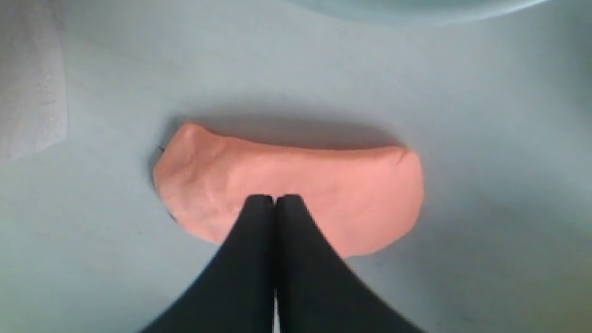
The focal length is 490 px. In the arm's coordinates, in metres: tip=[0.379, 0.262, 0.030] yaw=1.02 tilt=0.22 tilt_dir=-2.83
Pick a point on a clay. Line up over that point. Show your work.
Clay: at (351, 178)
Going straight down, the gripper lands at: (294, 174)
Gap right in the picture: about 0.017 m
Gap up in the picture: about 0.000 m
Picture right, in the arm's axes = (cos(yaw), sin(yaw)) = (cos(1.02), sin(1.02)) = (0.523, 0.852)
Picture up, in the arm's axes = (-sin(yaw), cos(yaw)) = (-0.852, 0.523)
Move = gap right * picture right + gap up * picture up = 0.017 * (0.523, 0.852) + 0.000 * (-0.852, 0.523) = (0.009, 0.014) m
New position = tip + move = (0.379, 0.262) + (0.009, 0.014) = (0.388, 0.276) m
Length of the move = sqrt(0.009^2 + 0.014^2) = 0.017 m
Lined up to begin with (within 0.02 m)? 0.017 < 0.02, so yes
